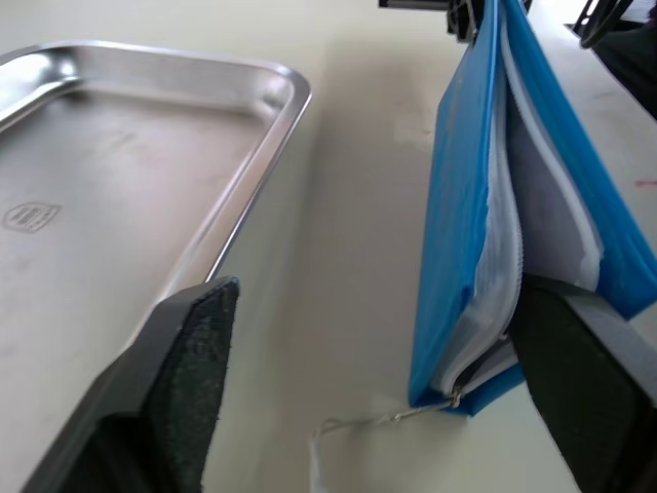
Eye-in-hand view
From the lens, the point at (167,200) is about 22 cm away.
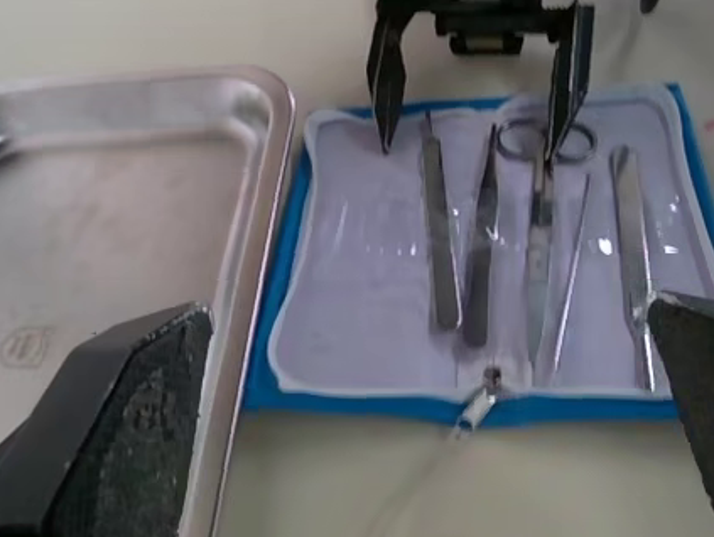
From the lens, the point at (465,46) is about 34 cm away.
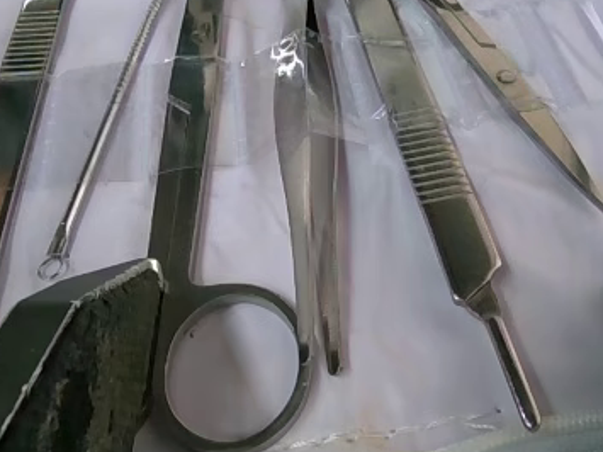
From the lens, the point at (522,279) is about 10 cm away.
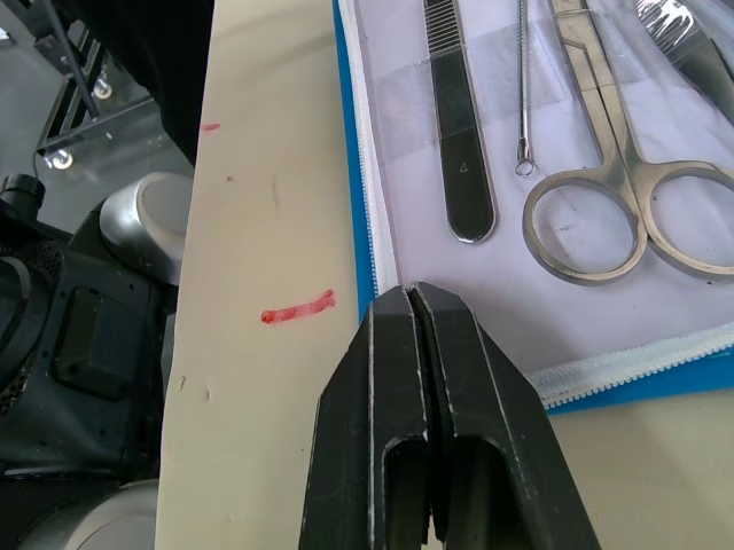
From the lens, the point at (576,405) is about 8 cm away.
